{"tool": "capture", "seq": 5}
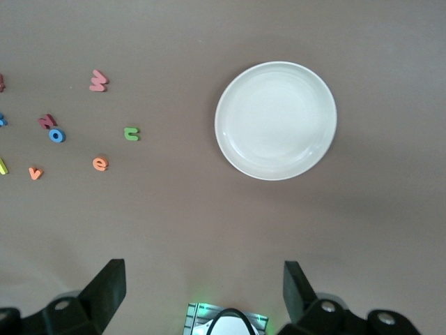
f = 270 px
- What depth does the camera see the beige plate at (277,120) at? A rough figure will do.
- 46 centimeters
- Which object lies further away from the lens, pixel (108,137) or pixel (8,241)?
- Pixel (8,241)
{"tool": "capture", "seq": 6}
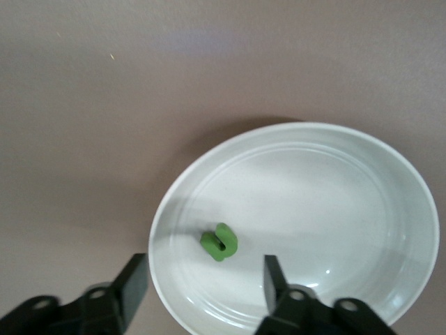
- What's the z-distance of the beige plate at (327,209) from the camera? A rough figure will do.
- 20 centimeters
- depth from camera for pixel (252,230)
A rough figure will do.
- 20 centimeters
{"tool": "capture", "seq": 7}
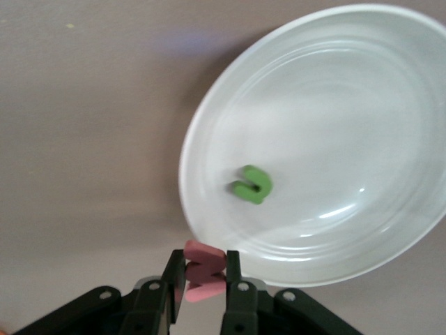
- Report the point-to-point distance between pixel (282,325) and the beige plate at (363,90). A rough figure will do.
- 15 centimeters
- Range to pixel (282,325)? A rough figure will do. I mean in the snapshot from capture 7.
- 10 centimeters
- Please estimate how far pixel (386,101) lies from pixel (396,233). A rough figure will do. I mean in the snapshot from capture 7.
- 11 centimeters
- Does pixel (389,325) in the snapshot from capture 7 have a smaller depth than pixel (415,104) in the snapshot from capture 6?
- No
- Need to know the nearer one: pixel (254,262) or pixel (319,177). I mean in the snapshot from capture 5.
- Pixel (319,177)
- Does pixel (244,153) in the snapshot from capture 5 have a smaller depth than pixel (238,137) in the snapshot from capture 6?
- No
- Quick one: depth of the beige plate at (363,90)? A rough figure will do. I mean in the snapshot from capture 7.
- 17 centimeters
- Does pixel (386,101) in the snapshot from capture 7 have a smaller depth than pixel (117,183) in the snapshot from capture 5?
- Yes
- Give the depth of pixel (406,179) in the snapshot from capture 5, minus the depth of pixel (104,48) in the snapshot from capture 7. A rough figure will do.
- 34 centimeters
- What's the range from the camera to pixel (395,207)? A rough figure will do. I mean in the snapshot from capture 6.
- 18 centimeters
